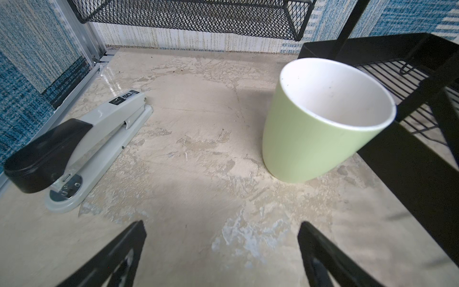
Operator: In which horizontal direction in the image must the green mug @ (317, 129) be moved to line up with the gripper?
Robot: left
Operator: If the gripper's fingertips can go 200 millimetres, is the grey stapler @ (81, 149) close enough to reach in a straight line?
Robot: yes
